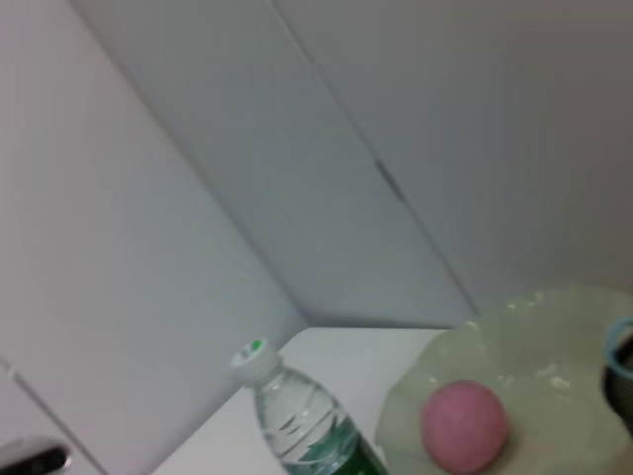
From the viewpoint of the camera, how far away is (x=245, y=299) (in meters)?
0.919

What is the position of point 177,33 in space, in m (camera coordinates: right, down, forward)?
(-0.165, -0.234, 0.683)

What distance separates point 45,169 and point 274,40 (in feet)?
1.307

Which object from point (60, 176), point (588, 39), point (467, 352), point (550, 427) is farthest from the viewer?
point (60, 176)

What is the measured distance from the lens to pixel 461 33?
416 mm

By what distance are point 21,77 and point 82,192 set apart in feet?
0.541

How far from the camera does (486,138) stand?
0.458m

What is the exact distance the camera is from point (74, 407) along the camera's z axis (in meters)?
0.775

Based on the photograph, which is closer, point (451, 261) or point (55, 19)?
point (451, 261)

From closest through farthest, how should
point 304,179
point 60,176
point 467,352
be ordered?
point 467,352
point 304,179
point 60,176

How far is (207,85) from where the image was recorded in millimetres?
713

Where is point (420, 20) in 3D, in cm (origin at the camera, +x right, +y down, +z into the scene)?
(7.0, -15.7, 43.3)

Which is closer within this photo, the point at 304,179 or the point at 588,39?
the point at 588,39

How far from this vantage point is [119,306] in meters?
0.817

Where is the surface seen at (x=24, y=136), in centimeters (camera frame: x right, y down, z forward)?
(-38.4, -13.3, 77.8)

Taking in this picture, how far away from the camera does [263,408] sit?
410 millimetres

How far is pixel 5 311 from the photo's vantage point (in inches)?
29.25

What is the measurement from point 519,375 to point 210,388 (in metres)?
0.505

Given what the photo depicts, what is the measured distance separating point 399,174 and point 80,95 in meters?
0.501

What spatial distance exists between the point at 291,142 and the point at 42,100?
37.1cm

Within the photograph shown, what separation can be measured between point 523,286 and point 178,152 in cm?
55.7

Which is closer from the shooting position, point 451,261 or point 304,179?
point 451,261

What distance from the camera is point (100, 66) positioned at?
845 mm
